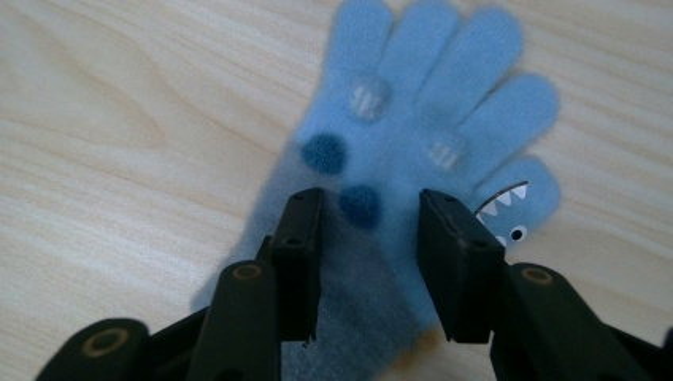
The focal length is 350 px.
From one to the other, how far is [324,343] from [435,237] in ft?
0.124

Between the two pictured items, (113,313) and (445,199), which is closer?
(445,199)

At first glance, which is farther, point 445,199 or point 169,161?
point 169,161

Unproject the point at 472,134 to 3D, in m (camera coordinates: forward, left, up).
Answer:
(0.106, -0.042, 0.017)

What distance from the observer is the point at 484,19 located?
0.105m

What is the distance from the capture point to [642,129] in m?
0.109

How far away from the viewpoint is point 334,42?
0.113m

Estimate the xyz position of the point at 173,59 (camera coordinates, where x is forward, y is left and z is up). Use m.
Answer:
(0.118, 0.056, 0.045)

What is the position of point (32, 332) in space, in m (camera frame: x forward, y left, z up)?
(0.119, 0.105, -0.049)

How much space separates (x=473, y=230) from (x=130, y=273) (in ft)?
0.363

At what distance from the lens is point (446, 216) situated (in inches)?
3.00

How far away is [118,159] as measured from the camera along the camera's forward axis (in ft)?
0.388

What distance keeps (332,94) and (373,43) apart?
21mm

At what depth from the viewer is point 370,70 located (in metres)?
0.108

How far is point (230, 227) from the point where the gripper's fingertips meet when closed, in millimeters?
44

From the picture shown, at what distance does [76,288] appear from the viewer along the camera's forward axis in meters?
0.118

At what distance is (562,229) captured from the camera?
0.110 meters

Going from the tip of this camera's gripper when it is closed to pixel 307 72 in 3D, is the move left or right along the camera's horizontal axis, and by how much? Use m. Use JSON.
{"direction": "left", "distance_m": 0.018}

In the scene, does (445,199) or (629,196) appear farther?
(629,196)

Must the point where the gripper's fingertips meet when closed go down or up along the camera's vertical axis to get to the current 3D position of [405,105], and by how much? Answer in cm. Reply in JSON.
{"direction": "up", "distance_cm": 3.3}

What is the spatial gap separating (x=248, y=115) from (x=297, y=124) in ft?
0.057

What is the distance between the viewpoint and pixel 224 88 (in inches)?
4.59

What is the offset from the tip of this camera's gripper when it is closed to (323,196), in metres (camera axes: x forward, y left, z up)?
(-0.022, 0.012, 0.005)

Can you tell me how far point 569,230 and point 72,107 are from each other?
172 millimetres
